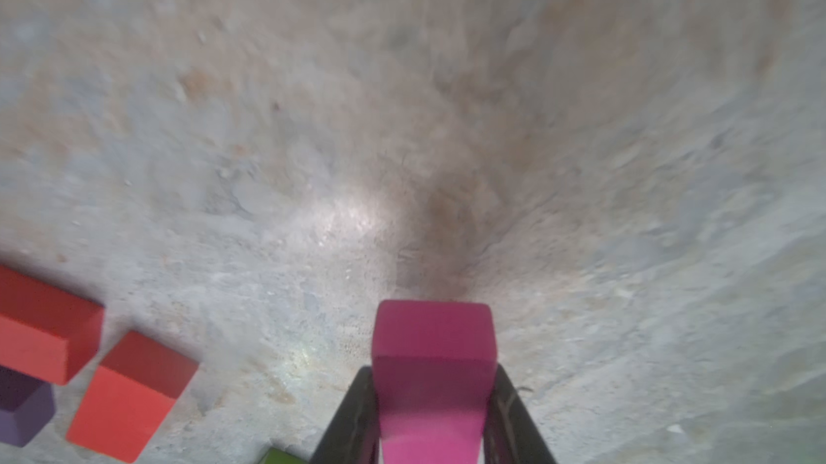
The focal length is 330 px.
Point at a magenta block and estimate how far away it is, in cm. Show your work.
Position in the image: (434, 339)
Edge pixels: (374, 383), (493, 383)
Size in the image = 493 − 374 = 119 px
Actual size ≈ 3.0 cm
Distance from the camera = focal length × actual size ÷ size in the image = 330 × 3.0 ÷ 119 = 8.3 cm
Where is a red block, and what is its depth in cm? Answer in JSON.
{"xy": [142, 378], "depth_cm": 12.5}
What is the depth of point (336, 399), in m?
0.14
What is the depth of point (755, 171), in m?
0.09
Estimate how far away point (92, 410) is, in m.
0.13
